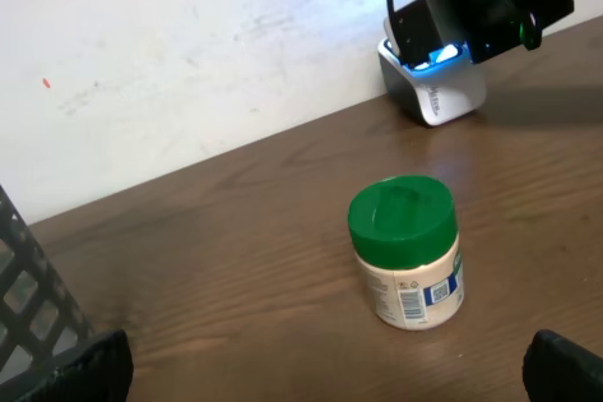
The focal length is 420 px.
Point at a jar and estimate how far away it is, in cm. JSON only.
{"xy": [404, 232], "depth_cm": 23.7}
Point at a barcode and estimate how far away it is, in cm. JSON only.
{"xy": [411, 296], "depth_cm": 25.6}
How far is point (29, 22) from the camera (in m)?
0.474
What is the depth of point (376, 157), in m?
0.478
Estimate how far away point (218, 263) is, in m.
0.399
